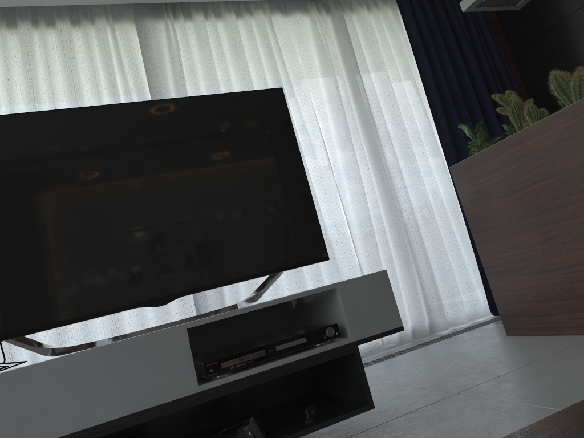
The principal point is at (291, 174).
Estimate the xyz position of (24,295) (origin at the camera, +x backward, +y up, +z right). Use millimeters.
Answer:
(-1501, -361, -798)

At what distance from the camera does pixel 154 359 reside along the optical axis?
1.38 metres

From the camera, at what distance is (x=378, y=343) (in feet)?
10.6

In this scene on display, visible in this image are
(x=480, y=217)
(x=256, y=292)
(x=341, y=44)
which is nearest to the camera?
(x=256, y=292)

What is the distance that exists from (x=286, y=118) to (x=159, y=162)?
52 cm

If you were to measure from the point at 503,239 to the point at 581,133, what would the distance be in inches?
28.4

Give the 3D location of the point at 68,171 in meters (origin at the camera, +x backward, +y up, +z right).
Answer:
(-1.65, 0.01, -0.73)

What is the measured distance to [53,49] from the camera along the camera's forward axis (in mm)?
3181

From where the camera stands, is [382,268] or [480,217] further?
[382,268]

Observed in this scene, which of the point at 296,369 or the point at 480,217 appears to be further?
the point at 480,217

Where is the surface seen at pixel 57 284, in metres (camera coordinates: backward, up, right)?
(-1.54, -0.34, -0.72)

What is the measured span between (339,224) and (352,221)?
0.11 meters

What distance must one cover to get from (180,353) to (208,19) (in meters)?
2.71

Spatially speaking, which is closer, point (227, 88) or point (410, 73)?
point (227, 88)

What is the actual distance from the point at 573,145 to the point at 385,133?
1657 millimetres

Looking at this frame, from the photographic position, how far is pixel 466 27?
14.1 ft

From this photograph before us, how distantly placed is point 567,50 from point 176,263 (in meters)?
3.45

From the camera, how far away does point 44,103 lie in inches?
120

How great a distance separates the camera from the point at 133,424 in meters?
1.31

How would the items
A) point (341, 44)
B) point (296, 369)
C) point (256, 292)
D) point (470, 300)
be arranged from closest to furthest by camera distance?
point (296, 369) < point (256, 292) < point (470, 300) < point (341, 44)

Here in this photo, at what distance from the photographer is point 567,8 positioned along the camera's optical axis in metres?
3.72

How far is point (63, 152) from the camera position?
1660 millimetres

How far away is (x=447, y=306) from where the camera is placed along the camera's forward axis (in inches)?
138
